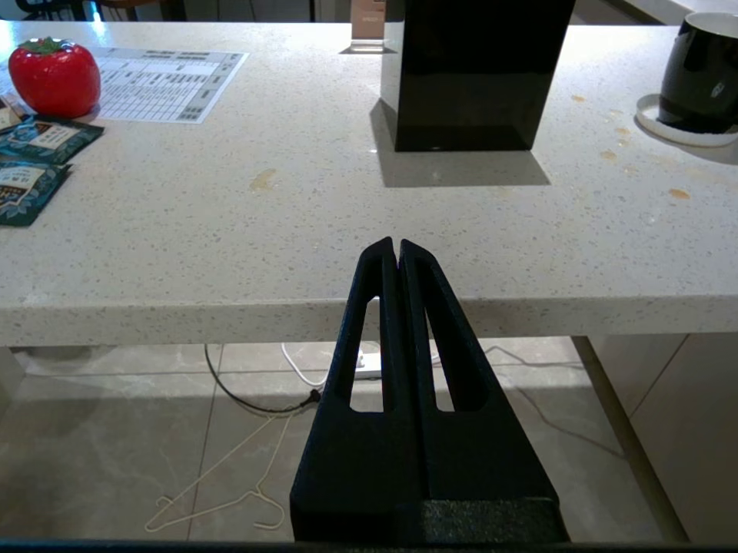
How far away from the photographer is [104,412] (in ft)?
3.96

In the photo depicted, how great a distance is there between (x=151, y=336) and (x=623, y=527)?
1.11 m

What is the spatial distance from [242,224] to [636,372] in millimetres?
1041

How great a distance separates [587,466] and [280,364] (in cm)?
79.1

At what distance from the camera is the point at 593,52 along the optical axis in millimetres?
703

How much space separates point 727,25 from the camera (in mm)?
468

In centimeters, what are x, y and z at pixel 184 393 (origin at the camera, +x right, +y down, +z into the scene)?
(-47.3, 30.1, 126.0)

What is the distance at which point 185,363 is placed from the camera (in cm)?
133.1

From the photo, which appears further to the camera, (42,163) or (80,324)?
(42,163)

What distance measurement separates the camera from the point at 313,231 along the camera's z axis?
37.4cm

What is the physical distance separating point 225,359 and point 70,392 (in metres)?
0.40

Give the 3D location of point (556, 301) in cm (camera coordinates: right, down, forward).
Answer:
(12.3, 1.7, 33.4)

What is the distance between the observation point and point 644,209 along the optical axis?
41.5cm

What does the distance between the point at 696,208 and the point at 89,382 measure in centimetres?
135.8

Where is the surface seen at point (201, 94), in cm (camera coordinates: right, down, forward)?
(-18.8, -20.4, 55.3)

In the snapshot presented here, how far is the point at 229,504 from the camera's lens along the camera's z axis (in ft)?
3.48

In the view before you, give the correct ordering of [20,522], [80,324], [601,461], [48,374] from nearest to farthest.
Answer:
[80,324]
[20,522]
[601,461]
[48,374]

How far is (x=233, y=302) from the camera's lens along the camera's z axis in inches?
12.40

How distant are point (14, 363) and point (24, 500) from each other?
0.37 m

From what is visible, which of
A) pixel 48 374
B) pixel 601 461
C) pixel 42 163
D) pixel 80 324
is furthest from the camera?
pixel 48 374

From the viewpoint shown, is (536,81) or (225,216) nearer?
(225,216)

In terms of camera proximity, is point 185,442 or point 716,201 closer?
point 716,201

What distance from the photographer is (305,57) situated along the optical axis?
25.55 inches
